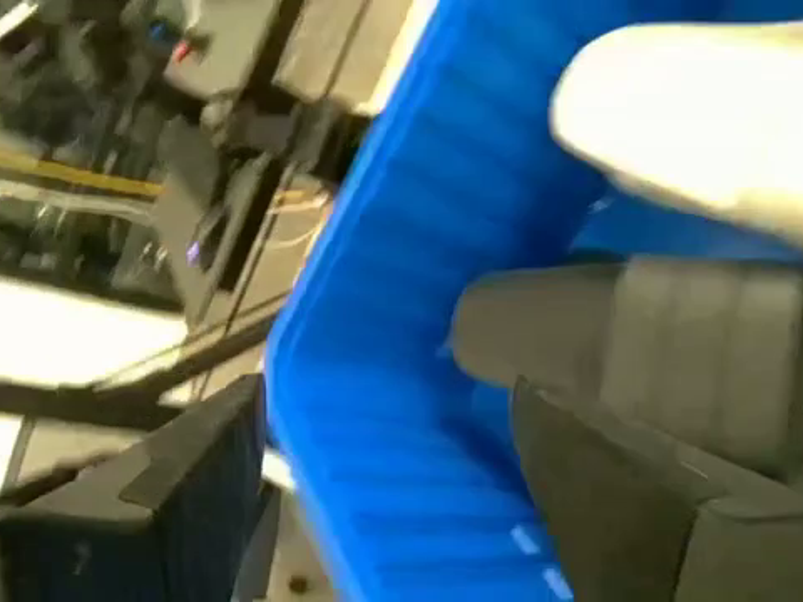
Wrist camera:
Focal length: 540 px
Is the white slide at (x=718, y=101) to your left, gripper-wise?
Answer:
Nope
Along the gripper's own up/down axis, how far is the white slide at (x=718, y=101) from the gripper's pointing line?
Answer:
Up by 2.2 inches
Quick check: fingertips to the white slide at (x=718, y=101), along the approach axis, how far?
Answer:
6.8 inches
